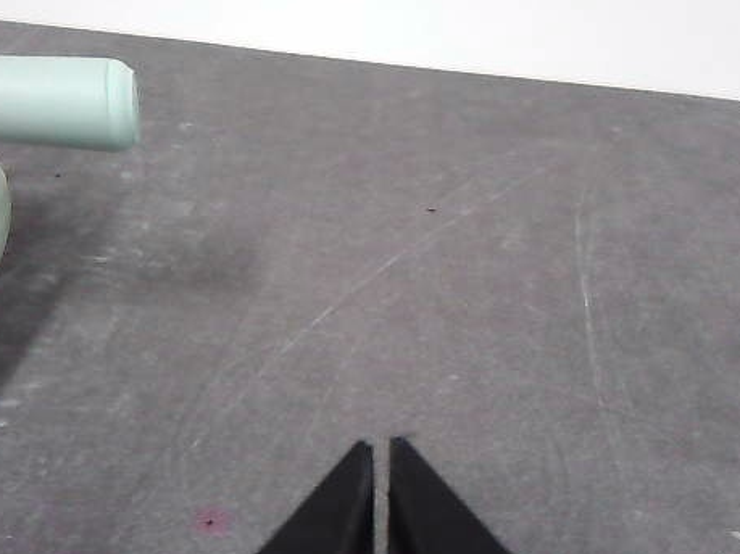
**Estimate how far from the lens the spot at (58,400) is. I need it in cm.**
It's roughly 28.8 centimetres from the lens.

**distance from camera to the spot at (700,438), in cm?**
The spot at (700,438) sits about 31.3 centimetres away.

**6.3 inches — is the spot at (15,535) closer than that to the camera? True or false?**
False

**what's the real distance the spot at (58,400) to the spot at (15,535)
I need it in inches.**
It comes to 2.5 inches.

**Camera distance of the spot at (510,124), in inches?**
About 23.9 inches.

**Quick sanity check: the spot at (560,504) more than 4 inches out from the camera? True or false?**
True

